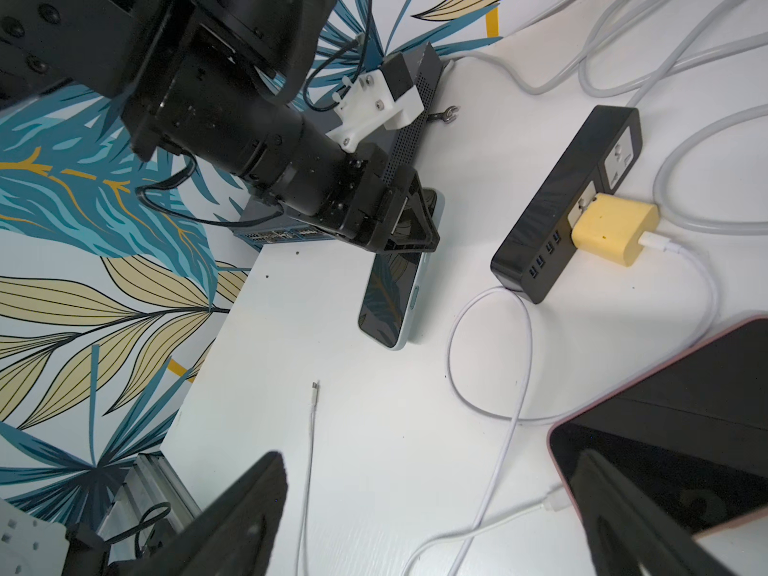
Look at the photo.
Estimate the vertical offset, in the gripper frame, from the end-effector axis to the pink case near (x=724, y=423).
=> down: 53 mm
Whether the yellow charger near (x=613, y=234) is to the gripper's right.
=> yes
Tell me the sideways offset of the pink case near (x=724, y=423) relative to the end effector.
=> right: 158 mm
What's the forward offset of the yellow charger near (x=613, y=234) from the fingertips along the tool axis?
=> 163 mm
